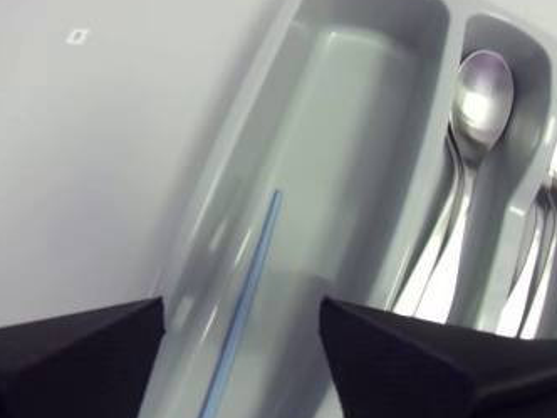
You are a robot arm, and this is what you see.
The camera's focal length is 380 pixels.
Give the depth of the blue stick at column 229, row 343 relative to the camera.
Roughly 19.0 centimeters from the viewpoint.
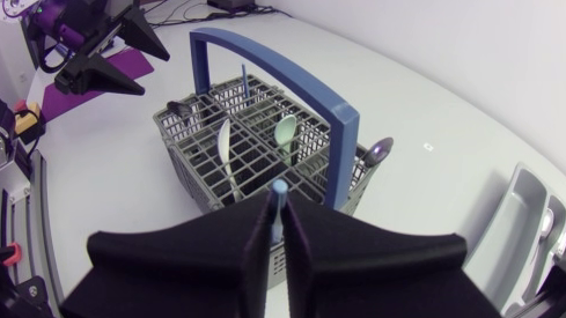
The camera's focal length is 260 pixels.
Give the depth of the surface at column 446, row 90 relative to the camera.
Roughly 57.2 centimeters from the viewpoint.
